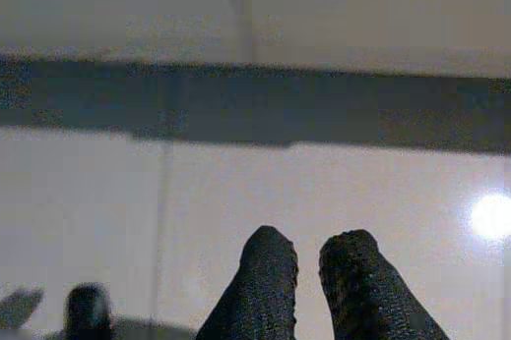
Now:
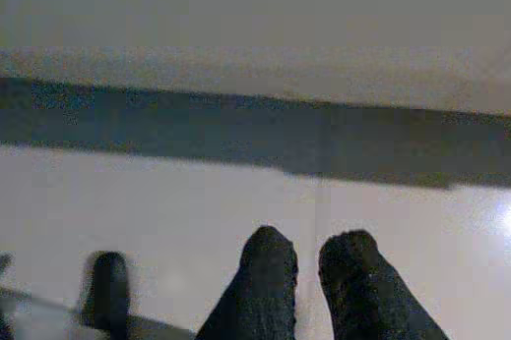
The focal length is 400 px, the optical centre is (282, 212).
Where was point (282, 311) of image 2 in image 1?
on the gripper
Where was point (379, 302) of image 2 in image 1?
on the gripper
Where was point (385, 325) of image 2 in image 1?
on the gripper
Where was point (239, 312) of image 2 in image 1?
on the gripper
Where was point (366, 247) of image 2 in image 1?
on the gripper
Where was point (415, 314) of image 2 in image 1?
on the gripper
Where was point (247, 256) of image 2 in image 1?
on the gripper
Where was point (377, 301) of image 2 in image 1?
on the gripper
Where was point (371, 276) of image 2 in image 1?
on the gripper
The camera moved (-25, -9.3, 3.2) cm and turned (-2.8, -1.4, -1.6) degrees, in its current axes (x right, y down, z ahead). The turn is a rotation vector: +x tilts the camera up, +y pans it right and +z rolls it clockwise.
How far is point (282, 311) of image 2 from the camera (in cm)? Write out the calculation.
In image 1: it moves with the camera, so can't triangulate
Depth by eye ≈ 6.8 cm
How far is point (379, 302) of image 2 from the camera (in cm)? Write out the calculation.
In image 1: it moves with the camera, so can't triangulate
Depth by eye ≈ 7.0 cm
